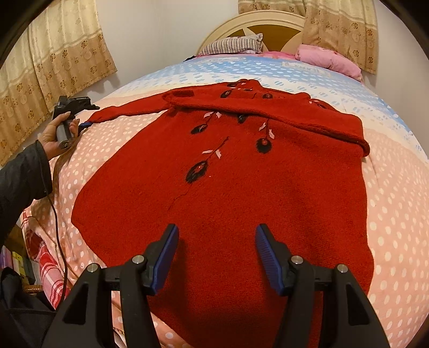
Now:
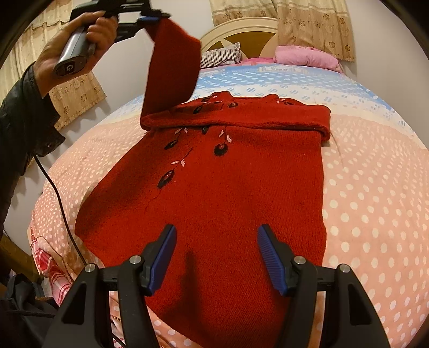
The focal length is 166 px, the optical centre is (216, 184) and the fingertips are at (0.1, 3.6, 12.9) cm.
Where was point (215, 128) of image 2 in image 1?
[255, 119]
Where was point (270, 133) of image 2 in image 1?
[315, 136]
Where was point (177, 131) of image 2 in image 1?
[208, 114]
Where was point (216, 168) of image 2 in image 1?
[260, 167]
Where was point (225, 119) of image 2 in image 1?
[265, 111]
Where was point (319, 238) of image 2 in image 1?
[364, 261]
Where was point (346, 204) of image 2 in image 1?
[382, 227]
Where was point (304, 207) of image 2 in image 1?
[353, 225]
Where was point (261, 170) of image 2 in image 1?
[311, 178]
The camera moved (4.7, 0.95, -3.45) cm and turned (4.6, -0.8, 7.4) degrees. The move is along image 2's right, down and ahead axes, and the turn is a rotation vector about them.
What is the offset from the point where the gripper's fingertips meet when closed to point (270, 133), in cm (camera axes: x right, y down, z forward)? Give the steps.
Match in image 1: (315, 136)
Lens distortion: too large to triangulate
Depth by eye ≈ 21.7 cm
Right of the camera ≈ 7.7 cm
Down from the camera ≈ -7.3 cm
From the fingertips = (right, down, depth) - fingertips = (7.7, -7.3, 21.7) - (0.1, 3.6, 12.9) = (7.6, -10.9, 8.8) cm
Between the fingers? no
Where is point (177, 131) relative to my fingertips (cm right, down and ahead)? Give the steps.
Match in image 1: (208, 114)
Lens distortion: small
Corrected for the turn = (208, 114) rotated by (-4.6, 0.8, -7.4) degrees = (203, 131)
Shift in x = 203 - 177 = 26 px
Pixels from centre = 203 - 216 = -13 px
Depth = (focal length * move right - pixels from centre * move ahead) / shift = (166 * 4.7 - (-13) * (-3.45)) / 26 = (780.2 - 44.85) / 26 = 735.35 / 26 = 28.3 cm
Right of the camera ≈ -6.9 cm
Down from the camera ≈ -9.6 cm
From the fingertips = (right, down, depth) - fingertips = (-6.9, -9.6, 28.3) - (0.1, 3.6, 12.9) = (-7.0, -13.2, 15.4) cm
Between the fingers? no
